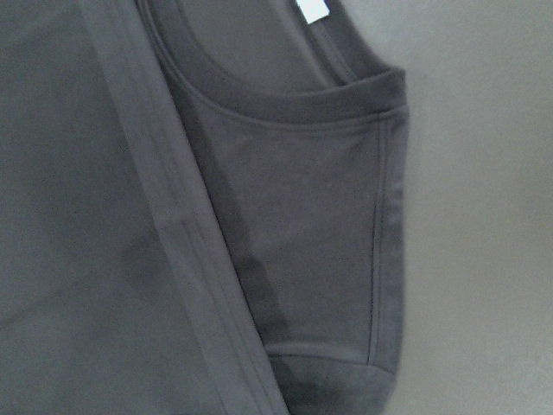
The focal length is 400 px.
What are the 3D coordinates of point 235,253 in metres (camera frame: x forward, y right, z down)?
(0.221, -0.023, 0.026)

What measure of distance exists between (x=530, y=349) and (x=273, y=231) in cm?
13.9

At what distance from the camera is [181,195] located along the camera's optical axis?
0.224m

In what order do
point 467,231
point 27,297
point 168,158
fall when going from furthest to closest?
point 27,297 > point 168,158 > point 467,231

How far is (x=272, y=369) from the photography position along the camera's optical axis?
216mm

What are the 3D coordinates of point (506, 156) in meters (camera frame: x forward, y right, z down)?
(0.196, 0.113, -0.024)

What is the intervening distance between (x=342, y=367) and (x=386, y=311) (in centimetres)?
3.8

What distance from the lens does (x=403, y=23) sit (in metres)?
0.205

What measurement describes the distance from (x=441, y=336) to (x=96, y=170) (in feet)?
0.705

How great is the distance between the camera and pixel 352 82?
209 millimetres

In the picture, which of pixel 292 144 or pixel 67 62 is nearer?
pixel 292 144

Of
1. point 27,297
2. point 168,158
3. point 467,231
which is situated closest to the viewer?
point 467,231

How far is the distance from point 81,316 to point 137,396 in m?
0.059

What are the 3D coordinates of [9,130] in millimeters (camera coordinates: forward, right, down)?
(250, -168, -48)

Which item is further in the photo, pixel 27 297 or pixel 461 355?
pixel 27 297

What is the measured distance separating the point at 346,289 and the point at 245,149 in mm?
93

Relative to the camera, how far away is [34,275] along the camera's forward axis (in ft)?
0.819

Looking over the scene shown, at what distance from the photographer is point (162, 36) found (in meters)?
0.227

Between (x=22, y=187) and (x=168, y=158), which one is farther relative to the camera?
(x=22, y=187)

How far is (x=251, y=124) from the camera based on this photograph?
8.60 inches

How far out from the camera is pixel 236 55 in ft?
0.721

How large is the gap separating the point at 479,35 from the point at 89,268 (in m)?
0.252

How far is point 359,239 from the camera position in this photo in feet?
0.684
